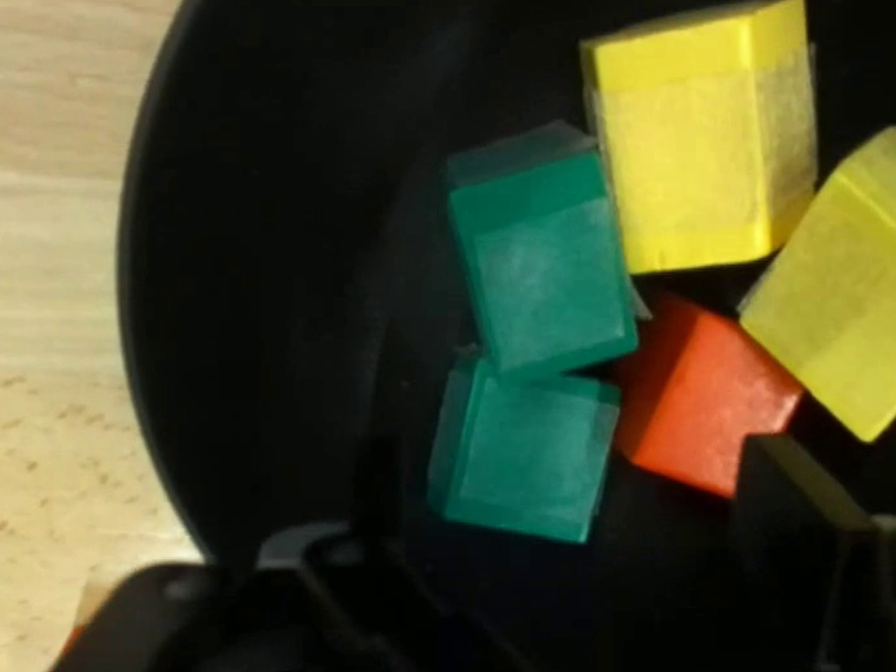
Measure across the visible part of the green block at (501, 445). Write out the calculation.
Physical size ≈ 3.5 cm
Opposite edges: (437, 432), (606, 467)
Apparent size = √((606 - 437)² + (467 - 432)²) = 173 px
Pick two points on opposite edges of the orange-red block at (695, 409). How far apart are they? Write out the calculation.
Physical size ≈ 3.3 cm
Opposite edges: (659, 473), (741, 329)
Apparent size = √((741 - 659)² + (473 - 329)²) = 166 px
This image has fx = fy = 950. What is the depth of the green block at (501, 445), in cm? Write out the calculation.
Distance = focal length × physical size / apparent size = 950 × 3.5 / 173 = 19.2 cm
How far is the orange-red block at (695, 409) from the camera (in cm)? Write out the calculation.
Distance = focal length × physical size / apparent size = 950 × 3.3 / 166 = 18.9 cm
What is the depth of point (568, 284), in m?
0.172
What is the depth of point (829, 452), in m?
0.202
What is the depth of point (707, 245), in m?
0.179
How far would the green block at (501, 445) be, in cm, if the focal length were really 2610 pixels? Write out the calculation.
Distance = focal length × physical size / apparent size = 2610 × 3.5 / 173 = 52.8 cm
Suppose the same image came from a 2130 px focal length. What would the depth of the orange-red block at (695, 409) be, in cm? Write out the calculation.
Distance = focal length × physical size / apparent size = 2130 × 3.3 / 166 = 42.3 cm
